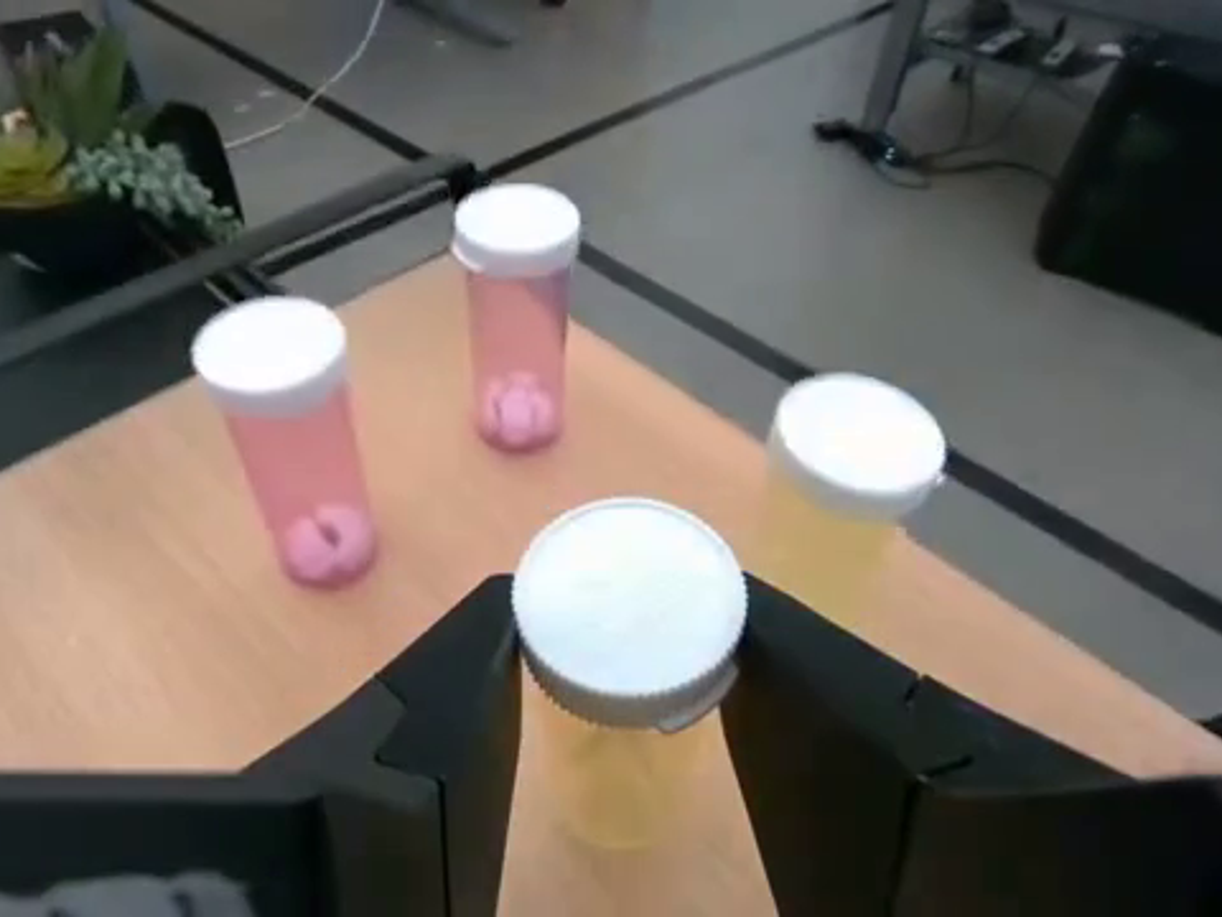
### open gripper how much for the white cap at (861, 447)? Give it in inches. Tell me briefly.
I'd estimate 1.0 inches.

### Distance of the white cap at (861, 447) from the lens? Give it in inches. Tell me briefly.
The camera is 5.1 inches from the white cap at (861, 447).

